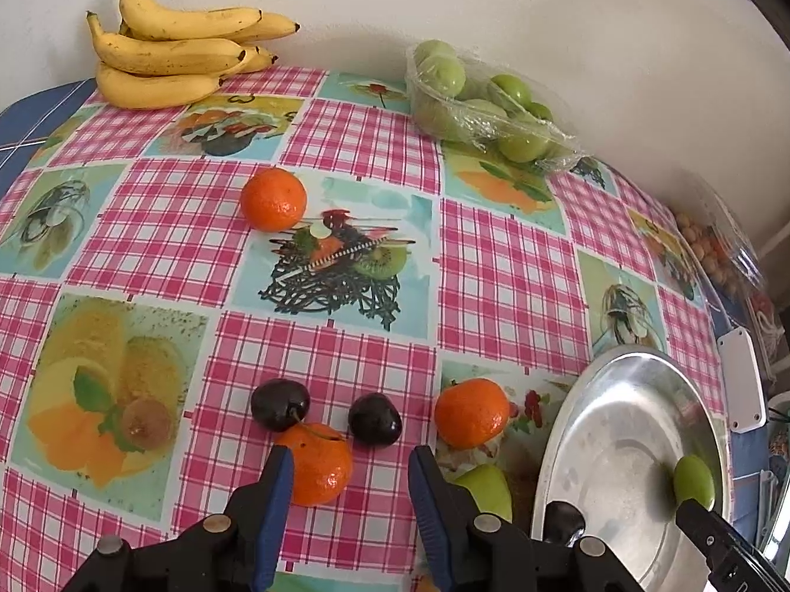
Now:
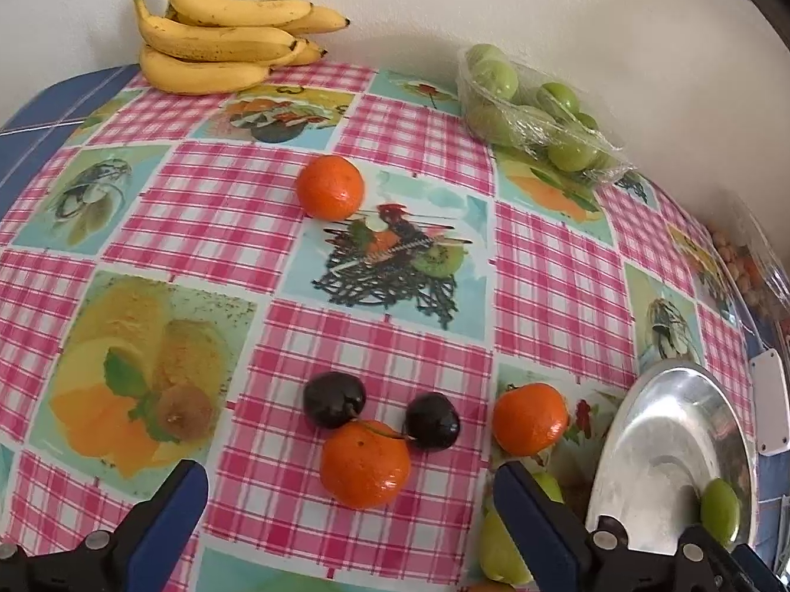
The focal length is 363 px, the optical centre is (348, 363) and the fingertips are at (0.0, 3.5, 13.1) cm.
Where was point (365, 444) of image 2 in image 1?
[307, 446]
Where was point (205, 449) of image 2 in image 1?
[167, 456]
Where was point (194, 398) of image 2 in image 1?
[154, 411]
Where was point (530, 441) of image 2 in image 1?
[471, 435]
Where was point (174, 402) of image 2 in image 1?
[136, 415]
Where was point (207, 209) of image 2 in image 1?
[161, 226]
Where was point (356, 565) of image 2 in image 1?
[313, 558]
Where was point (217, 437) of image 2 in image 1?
[178, 445]
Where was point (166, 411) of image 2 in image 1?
[129, 424]
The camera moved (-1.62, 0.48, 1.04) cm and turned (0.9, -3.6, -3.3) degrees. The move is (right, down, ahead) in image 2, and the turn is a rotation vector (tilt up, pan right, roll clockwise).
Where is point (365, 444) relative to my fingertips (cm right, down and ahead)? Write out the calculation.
Match in image 1: (307, 446)
Lens distortion: small
With the camera's turn undone = (307, 446) rotated by (-0.9, 3.6, 3.3) degrees = (325, 450)
Shift in x = 325 - 365 = -40 px
Pixels from centre = 325 - 348 = -23 px
Depth = (focal length × move right - pixels from centre × move ahead) / shift = (363 × (-1.62) - (-23) × 1.04) / (-40) = (-588.06 - (-23.92)) / (-40) = -564.14 / (-40) = 14.1 cm
Right of the camera = (x - centre x) × depth / focal length = (365 - 348) × 14.1 / 363 = 0.7 cm
Down from the camera = (y - centre y) × depth / focal length = (444 - 363) × 14.1 / 363 = 3.1 cm
From the fingertips = (right, down, depth) - fingertips = (0.7, 3.1, 14.1) - (0.0, 3.5, 13.1) = (0.7, -0.4, 1.0) cm
Is that point where the fingertips would close? maybe
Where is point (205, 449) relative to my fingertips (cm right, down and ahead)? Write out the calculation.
Match in image 1: (167, 456)
Lens distortion: too large to triangulate
Depth ≈ 15.7 cm
Right of the camera ≈ -6.7 cm
Down from the camera ≈ 4.0 cm
From the fingertips = (right, down, depth) - fingertips = (-6.7, 4.0, 15.7) - (0.0, 3.5, 13.1) = (-6.7, 0.5, 2.6) cm
Is that point where the fingertips would close? no
